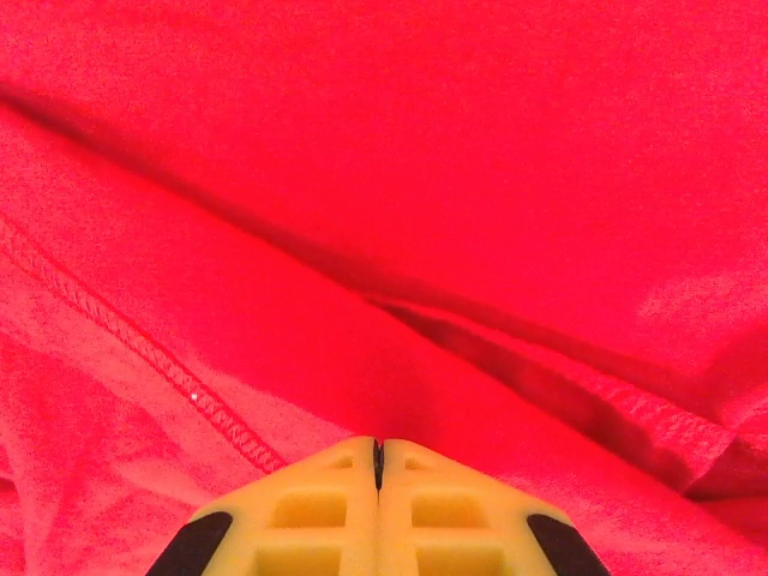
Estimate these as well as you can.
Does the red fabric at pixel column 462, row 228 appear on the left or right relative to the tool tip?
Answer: Right
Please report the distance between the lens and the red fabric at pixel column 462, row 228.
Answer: 0.095 m
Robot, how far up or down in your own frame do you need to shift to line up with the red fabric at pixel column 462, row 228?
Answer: Up: 0.042 m
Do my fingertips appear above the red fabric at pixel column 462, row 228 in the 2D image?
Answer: No
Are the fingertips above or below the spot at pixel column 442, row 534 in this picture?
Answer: Above
